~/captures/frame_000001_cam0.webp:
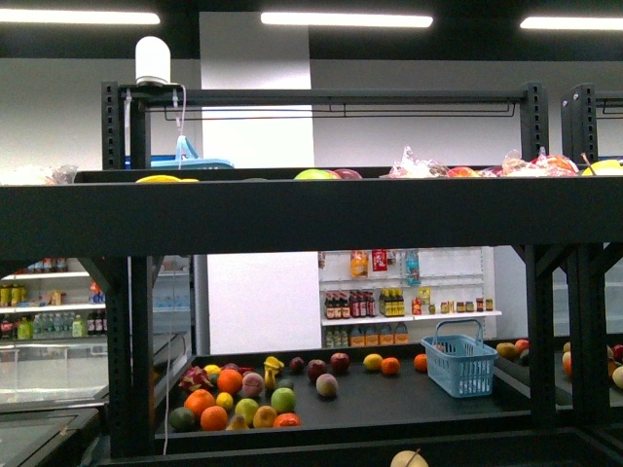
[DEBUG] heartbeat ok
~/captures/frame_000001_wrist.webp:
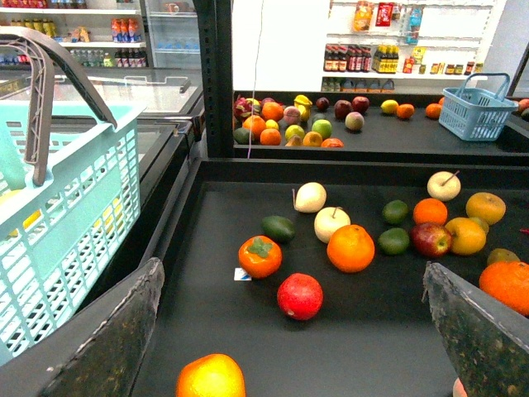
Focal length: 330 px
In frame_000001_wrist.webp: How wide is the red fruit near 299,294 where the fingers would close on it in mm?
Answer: 82
